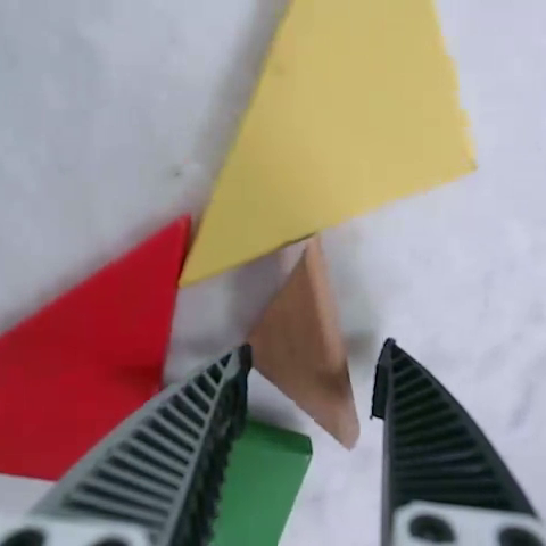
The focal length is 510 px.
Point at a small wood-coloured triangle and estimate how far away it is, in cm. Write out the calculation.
Pixel: (307, 331)
Opposite edges: (253, 359), (341, 341)
Apparent size = √((341 − 253)² + (359 − 341)²) = 90 px
Actual size ≈ 2.1 cm
Distance = focal length × actual size ÷ apparent size = 510 × 2.1 ÷ 90 = 11.9 cm
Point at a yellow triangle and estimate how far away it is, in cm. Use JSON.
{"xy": [357, 124], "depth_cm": 9.9}
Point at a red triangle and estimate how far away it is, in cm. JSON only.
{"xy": [50, 374], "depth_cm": 10.8}
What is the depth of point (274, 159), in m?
0.10
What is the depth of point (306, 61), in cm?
9.6
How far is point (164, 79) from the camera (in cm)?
10.3
